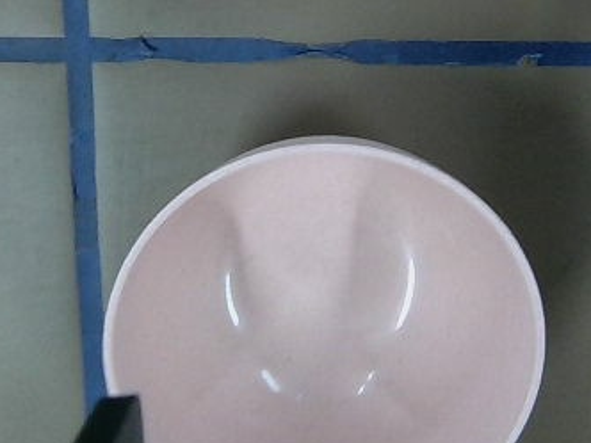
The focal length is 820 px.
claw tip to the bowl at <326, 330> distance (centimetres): 18.6
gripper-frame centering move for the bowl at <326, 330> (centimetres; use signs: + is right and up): [-1.3, -4.9]
